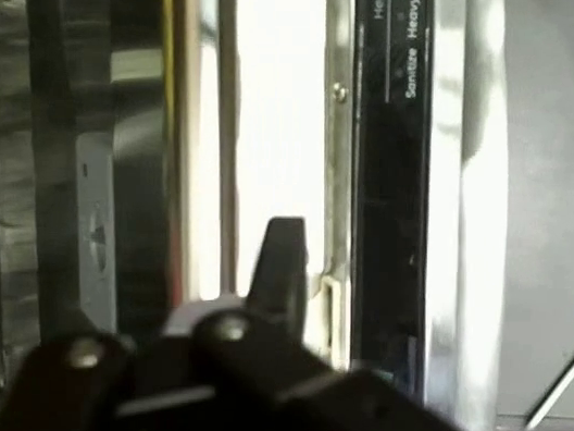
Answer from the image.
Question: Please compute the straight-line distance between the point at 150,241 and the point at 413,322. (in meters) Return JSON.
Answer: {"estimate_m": 0.108}

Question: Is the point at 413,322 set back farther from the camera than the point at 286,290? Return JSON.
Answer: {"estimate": true}

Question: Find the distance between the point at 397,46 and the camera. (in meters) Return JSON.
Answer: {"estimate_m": 0.265}

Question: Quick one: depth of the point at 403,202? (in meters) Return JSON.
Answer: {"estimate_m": 0.271}

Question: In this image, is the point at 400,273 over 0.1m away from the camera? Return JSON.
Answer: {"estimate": true}

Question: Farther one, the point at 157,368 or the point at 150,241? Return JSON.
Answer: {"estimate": "point at 150,241"}

